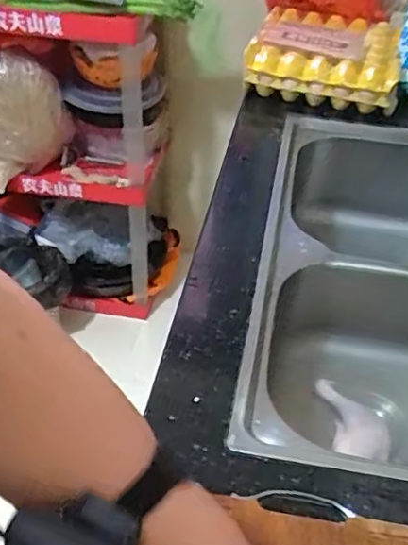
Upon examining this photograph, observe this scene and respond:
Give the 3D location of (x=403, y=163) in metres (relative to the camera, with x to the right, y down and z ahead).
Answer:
(0.383, -0.206, 1.165)

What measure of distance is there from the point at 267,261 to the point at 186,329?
0.172 m

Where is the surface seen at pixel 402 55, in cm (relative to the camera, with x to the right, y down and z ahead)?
(39.3, -42.6, 121.9)

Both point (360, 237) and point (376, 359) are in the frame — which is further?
point (360, 237)

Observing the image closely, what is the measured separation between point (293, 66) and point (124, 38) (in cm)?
42.4

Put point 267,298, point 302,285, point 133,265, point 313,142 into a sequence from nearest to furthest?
point 267,298 < point 302,285 < point 313,142 < point 133,265

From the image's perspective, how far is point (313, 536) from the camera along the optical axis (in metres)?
0.491

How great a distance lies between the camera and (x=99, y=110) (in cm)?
159.3

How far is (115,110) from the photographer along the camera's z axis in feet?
5.112

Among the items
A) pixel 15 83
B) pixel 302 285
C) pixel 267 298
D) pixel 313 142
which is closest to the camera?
pixel 267 298

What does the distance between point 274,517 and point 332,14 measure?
1.187 metres

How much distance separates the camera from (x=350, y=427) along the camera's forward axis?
2.516 feet

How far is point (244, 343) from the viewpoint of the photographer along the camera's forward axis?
696 millimetres

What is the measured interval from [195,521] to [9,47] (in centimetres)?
139.0

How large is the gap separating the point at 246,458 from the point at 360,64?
0.853m

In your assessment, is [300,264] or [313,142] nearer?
[300,264]

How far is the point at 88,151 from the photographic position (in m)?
1.732

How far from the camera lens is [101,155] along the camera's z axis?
1724mm

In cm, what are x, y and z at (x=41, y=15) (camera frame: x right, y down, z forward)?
(-35.4, -55.6, 136.7)

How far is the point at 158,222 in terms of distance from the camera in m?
2.116

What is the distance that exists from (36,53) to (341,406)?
3.648ft

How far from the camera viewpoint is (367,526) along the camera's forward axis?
0.496 meters

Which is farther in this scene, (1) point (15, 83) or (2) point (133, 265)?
(2) point (133, 265)
